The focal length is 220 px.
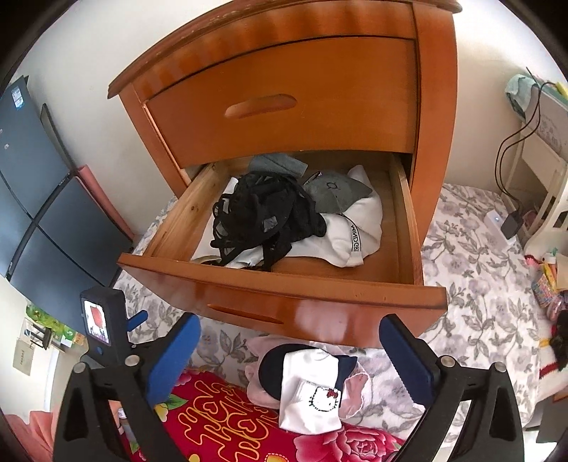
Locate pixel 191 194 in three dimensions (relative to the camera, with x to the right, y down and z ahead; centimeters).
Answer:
(-17.9, -10.5, 37.0)

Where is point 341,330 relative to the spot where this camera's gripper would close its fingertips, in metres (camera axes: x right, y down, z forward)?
(0.053, 0.045, 0.076)

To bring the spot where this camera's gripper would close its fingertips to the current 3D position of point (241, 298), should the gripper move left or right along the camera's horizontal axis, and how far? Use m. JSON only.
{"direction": "left", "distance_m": 0.043}

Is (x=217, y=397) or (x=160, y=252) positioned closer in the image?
(x=217, y=397)

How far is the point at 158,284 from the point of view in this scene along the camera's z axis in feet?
0.82

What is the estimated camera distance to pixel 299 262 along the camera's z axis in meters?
0.29

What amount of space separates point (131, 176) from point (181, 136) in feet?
3.48

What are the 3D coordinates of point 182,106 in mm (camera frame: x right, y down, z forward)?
(-157, -215, 244)

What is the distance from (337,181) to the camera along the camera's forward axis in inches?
12.34

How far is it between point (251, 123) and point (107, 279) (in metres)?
1.66

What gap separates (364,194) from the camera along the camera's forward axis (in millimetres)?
300

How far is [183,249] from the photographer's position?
359mm

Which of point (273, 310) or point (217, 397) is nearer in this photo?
point (273, 310)

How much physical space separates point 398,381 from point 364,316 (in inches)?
10.37

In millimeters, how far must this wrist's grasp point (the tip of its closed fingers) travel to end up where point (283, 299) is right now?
40

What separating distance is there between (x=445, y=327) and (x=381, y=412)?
0.20 meters

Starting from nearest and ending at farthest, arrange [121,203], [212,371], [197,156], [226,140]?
[226,140], [197,156], [212,371], [121,203]

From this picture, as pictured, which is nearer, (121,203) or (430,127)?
(430,127)

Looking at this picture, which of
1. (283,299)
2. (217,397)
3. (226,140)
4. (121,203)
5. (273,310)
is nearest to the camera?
(283,299)

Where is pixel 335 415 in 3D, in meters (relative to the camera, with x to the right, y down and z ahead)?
(0.064, 0.218, 0.223)

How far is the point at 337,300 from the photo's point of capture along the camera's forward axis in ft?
0.49

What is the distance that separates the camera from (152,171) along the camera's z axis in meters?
0.94

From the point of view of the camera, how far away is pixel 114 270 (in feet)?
4.19

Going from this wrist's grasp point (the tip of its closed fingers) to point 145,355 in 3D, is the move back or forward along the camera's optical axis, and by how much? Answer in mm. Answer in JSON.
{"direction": "back", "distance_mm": 63}

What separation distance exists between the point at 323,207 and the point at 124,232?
1.81 metres

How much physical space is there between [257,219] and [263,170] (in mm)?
98

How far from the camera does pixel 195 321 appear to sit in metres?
0.10
